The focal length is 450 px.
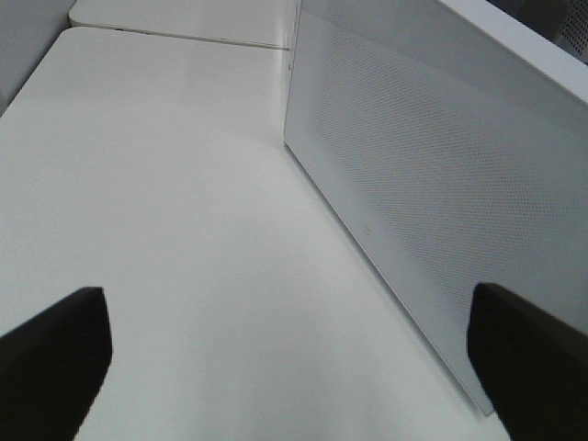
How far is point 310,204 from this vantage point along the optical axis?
477mm

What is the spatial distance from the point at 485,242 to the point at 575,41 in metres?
0.346

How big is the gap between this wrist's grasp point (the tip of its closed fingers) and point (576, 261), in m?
0.194

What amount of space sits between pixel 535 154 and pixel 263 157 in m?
0.317

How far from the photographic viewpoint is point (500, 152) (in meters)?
0.267

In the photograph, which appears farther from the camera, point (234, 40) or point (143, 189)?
point (234, 40)

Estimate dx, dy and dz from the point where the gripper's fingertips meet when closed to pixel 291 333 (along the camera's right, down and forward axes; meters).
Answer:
(0.000, 0.079, 0.257)

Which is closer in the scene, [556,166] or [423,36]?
[556,166]

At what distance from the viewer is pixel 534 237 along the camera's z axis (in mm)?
262

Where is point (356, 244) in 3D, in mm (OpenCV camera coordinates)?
(63, 44, 448)

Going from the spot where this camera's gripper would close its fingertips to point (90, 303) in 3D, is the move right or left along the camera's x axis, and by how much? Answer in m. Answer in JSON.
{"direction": "left", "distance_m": 0.048}

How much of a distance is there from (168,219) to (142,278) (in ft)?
0.228

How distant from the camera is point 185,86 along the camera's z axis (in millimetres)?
591

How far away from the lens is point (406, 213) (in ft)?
1.187

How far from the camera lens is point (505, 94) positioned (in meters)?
0.253

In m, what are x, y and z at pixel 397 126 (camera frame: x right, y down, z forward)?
(0.079, -0.056, 0.343)

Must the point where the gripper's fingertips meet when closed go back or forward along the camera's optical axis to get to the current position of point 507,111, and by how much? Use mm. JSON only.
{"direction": "forward", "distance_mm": 135}

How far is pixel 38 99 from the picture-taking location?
544mm

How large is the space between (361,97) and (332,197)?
12.4 centimetres

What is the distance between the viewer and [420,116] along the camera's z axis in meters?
0.318

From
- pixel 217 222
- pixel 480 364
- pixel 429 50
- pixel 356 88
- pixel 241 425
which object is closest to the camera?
pixel 480 364

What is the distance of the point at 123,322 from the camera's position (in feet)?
1.211

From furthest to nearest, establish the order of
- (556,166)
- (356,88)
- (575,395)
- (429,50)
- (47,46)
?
(47,46) → (356,88) → (429,50) → (556,166) → (575,395)

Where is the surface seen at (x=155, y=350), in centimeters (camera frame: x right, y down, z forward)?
(-10.7, 11.7, 35.6)

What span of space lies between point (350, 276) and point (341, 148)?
11.9 centimetres

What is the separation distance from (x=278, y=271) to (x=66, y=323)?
32.3cm

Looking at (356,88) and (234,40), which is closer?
(356,88)
